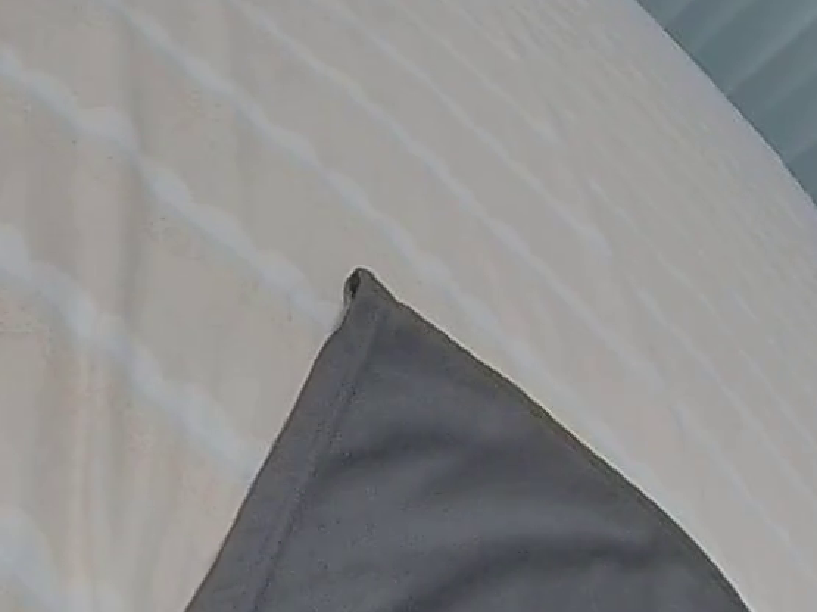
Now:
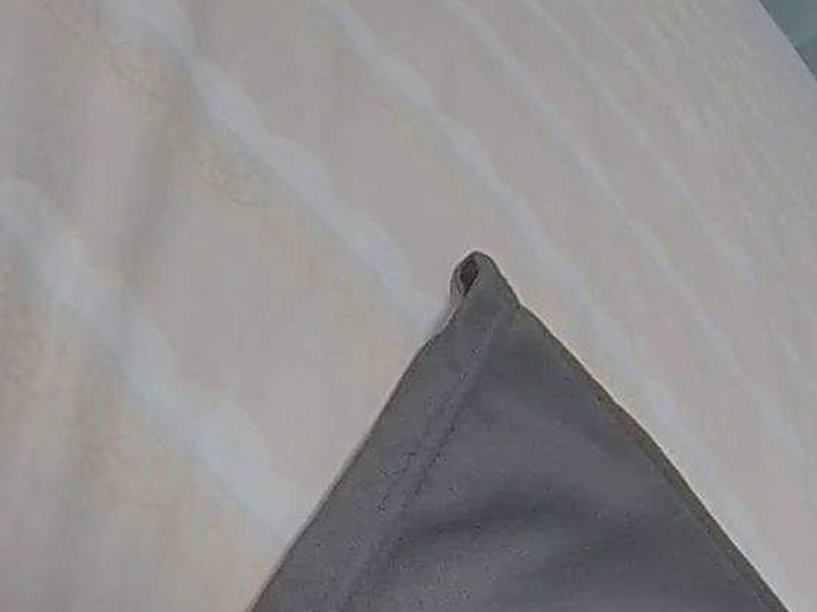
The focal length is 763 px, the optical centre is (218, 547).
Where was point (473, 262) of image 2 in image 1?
[357, 276]
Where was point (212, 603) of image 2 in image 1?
[210, 517]
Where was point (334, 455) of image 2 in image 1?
[276, 419]
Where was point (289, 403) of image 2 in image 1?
[241, 389]
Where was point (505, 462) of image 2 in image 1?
[397, 411]
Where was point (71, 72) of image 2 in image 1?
[62, 182]
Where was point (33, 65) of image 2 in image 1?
[36, 181]
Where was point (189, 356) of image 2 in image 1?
[171, 365]
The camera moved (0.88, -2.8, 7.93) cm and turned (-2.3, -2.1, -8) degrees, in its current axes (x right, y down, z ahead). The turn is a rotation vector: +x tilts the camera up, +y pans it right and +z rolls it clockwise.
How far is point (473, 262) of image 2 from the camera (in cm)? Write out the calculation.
In image 1: (357, 276)
Lens distortion: too large to triangulate
Estimated depth ≈ 20.4 cm
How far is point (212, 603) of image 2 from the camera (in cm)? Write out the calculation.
In image 1: (210, 517)
Lens distortion: small
With the camera's turn undone = (210, 517) rotated by (2.3, 2.1, 8) degrees = (244, 487)
Parallax in y = 487 − 603 = -116 px
Pixels from centre = 487 − 547 = -60 px
Depth = (focal length × move down − pixels from centre × move ahead) ÷ parallax = (763 × (-2.8) − (-60) × 7.93) ÷ (-116) = (-2136.4 − (-475.8)) ÷ (-116) = -1660.6 ÷ (-116) = 14.3 cm
